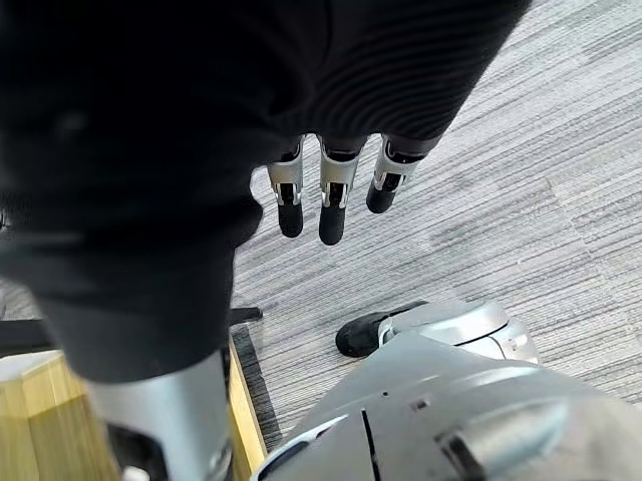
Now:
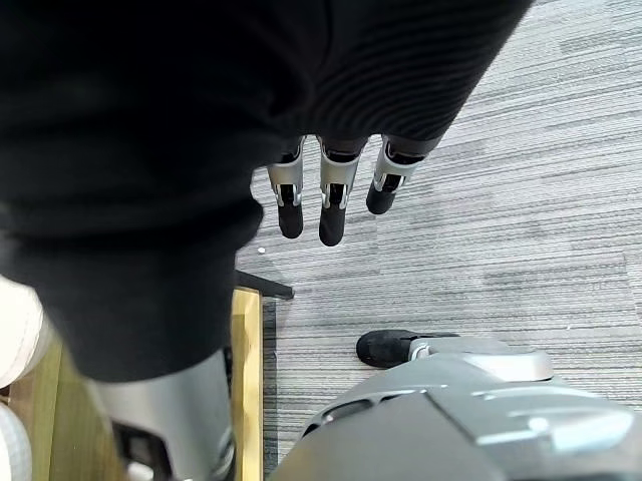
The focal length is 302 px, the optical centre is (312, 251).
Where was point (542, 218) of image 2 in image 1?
[464, 169]
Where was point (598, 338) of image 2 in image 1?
[548, 262]
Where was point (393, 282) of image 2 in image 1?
[351, 270]
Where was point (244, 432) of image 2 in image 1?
[250, 466]
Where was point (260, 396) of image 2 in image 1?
[254, 424]
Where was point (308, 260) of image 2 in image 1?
[265, 274]
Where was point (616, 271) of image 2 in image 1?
[544, 196]
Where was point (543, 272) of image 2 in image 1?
[480, 218]
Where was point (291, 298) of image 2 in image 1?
[260, 317]
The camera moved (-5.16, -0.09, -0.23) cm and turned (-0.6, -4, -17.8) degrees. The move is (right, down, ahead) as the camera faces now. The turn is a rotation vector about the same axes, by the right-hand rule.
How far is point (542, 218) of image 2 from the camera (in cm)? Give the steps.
In image 1: (464, 169)
Lens distortion: small
Without the rotation = (464, 169) rotated by (0.6, 4, 17.8) degrees = (511, 218)
Parallax in x = 511 - 542 = -31 px
Pixels from centre = 511 - 312 = 199 px
Depth = (focal length * move right - pixels from centre * move ahead) / parallax = (302 * (-5.16) - 199 * (-0.23)) / (-31) = (-1558.32 - (-45.77)) / (-31) = -1512.55 / (-31) = 48.8 cm
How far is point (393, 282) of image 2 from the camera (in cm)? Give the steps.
In image 1: (351, 270)
Lens distortion: small
Without the rotation = (351, 270) rotated by (0.6, 4, 17.8) degrees = (365, 281)
Parallax in x = 365 - 393 = -28 px
Pixels from centre = 365 - 312 = 53 px
Depth = (focal length * move right - pixels from centre * move ahead) / parallax = (302 * (-5.16) - 53 * (-0.23)) / (-28) = (-1558.32 - (-12.19)) / (-28) = -1546.13 / (-28) = 55.2 cm
